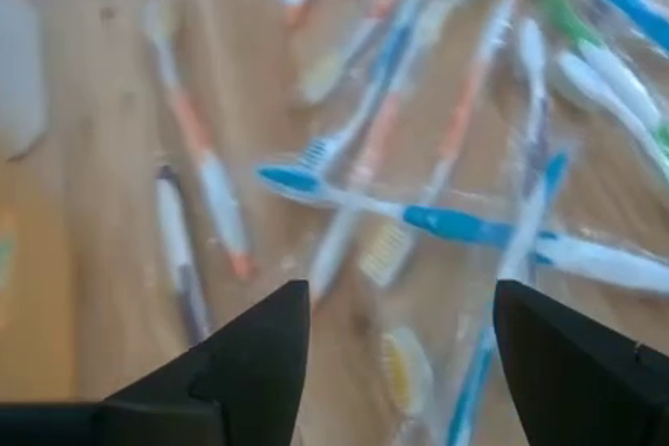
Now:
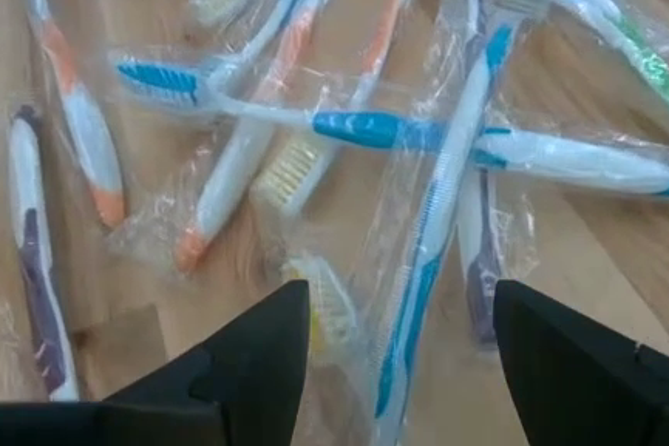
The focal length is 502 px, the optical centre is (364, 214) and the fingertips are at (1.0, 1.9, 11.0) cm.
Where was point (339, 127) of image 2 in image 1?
[424, 221]
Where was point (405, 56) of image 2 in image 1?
[475, 148]
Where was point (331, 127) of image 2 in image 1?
[418, 220]
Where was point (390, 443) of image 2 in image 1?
out of view
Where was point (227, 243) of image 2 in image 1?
[334, 304]
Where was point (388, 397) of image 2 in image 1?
[455, 442]
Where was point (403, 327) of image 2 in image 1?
[470, 390]
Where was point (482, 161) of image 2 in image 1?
[534, 258]
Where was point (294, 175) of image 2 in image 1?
[388, 258]
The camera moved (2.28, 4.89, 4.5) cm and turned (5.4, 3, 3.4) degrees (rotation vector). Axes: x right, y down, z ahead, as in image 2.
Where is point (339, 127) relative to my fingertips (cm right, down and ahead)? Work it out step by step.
Same point in image 1: (424, 221)
Lens distortion: small
Corrected for the turn = (424, 221) rotated by (-5.4, -3, -3.4) degrees = (399, 266)
Parallax in y = 266 − 127 = 139 px
Pixels from centre = 266 − 214 = 52 px
Depth = (focal length × move down − pixels from centre × move ahead) ÷ parallax = (502 × 4.89 − 52 × 4.5) ÷ 139 = (2454.78 − 234) ÷ 139 = 2220.78 ÷ 139 = 16.0 cm
Right of the camera = (x − centre x) × depth ÷ focal length = (339 − 364) × 16.0 ÷ 502 = -0.8 cm
Down from the camera = (y − centre y) × depth ÷ focal length = (127 − 214) × 16.0 ÷ 502 = -2.8 cm
Offset = (right, down, depth) − fingertips = (-0.8, -2.8, 16.0) − (1.0, 1.9, 11.0) = (-1.8, -4.7, 5.0) cm
Would closing now pinch that exact spot? no
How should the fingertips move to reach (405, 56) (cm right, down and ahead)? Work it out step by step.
Same point in image 1: (475, 148)
Lens distortion: small
Corrected for the turn = (475, 148) rotated by (-5.4, -3, -3.4) degrees = (444, 191)
Parallax in y = 191 − 56 = 135 px
Pixels from centre = 191 − 214 = -23 px
Depth = (focal length × move down − pixels from centre × move ahead) ÷ parallax = (502 × 4.89 − (-23) × 4.5) ÷ 135 = (2454.78 − (-103.5)) ÷ 135 = 2558.28 ÷ 135 = 19.0 cm
Right of the camera = (x − centre x) × depth ÷ focal length = (405 − 364) × 19.0 ÷ 502 = 1.6 cm
Down from the camera = (y − centre y) × depth ÷ focal length = (56 − 214) × 19.0 ÷ 502 = -6.0 cm
Offset = (right, down, depth) − fingertips = (1.6, -6.0, 19.0) − (1.0, 1.9, 11.0) = (0.6, -7.9, 8.0) cm
Would closing now pinch that exact spot? no
